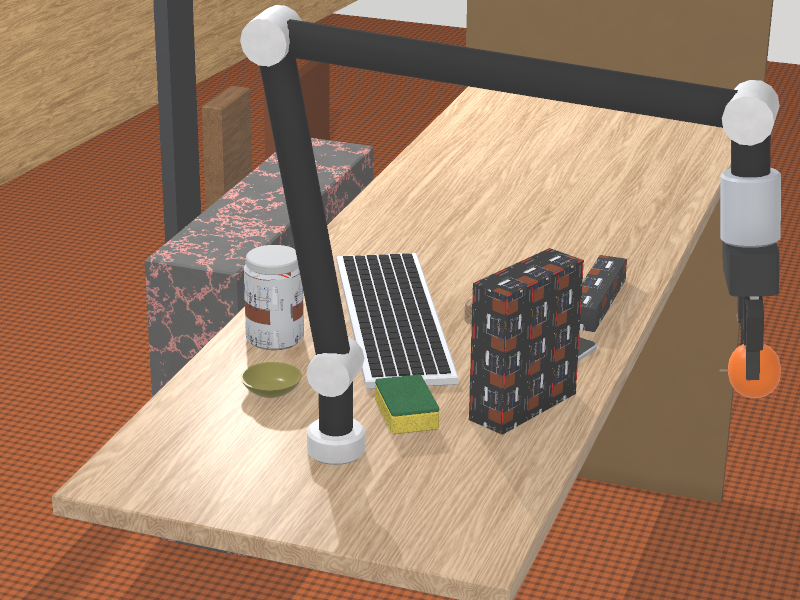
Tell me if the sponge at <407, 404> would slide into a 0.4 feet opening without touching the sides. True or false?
true
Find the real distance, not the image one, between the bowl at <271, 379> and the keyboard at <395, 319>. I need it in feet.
0.8
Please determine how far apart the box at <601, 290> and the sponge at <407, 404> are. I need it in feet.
1.5
